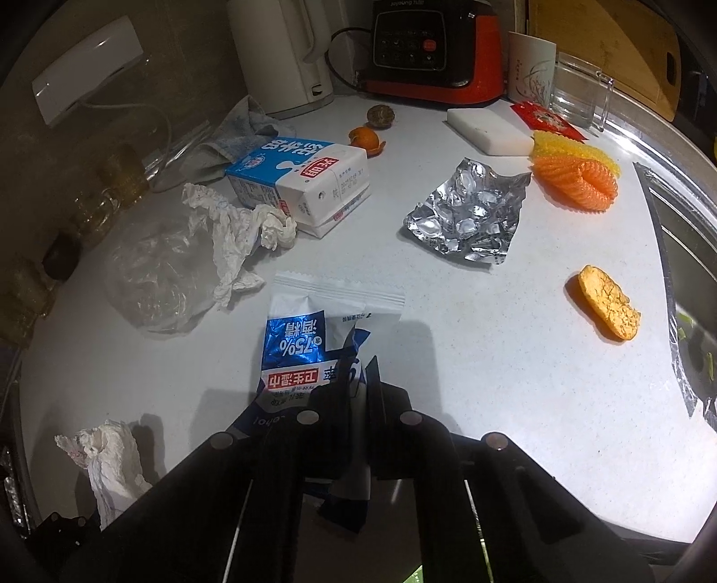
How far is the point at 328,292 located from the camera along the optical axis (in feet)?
0.444

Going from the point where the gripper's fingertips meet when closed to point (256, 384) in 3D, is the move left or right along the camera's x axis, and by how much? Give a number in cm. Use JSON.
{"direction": "left", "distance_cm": 5.6}

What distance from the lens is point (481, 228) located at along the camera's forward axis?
0.169 metres

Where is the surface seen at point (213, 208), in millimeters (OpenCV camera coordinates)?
(-93, -55, 153)

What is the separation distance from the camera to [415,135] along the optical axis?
26.9 centimetres

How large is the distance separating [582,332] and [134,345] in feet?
1.025

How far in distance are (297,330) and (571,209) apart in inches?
9.31

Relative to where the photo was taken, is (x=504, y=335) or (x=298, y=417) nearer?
(x=298, y=417)

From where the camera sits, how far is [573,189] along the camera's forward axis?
6.33 inches

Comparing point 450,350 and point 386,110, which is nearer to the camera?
point 450,350

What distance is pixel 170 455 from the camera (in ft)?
0.377

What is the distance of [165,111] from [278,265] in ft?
1.440

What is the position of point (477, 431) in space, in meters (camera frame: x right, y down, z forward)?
(0.055, 0.063, 0.108)

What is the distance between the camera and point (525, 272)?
0.497 feet

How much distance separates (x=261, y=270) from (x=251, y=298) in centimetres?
2.2

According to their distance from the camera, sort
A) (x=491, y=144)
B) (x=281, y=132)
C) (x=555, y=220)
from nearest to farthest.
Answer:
1. (x=555, y=220)
2. (x=491, y=144)
3. (x=281, y=132)

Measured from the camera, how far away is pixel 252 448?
6.9 centimetres

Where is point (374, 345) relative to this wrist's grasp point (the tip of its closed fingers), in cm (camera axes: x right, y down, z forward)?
(0.7, -1.2, 0.2)

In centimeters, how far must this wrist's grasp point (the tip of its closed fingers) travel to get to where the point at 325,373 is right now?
2.1

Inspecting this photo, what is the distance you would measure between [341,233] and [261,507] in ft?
0.565

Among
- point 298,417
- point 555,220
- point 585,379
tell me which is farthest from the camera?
point 555,220

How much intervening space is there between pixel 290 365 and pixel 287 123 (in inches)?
15.23

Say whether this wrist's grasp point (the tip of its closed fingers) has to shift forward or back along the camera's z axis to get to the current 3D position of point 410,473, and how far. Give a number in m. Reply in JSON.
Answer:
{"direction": "back", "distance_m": 0.063}

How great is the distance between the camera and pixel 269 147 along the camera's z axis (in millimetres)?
207

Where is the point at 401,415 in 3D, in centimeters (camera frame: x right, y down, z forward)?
(1.3, 3.7, 8.0)

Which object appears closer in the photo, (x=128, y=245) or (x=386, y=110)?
(x=128, y=245)

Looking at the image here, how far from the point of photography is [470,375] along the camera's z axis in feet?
0.408
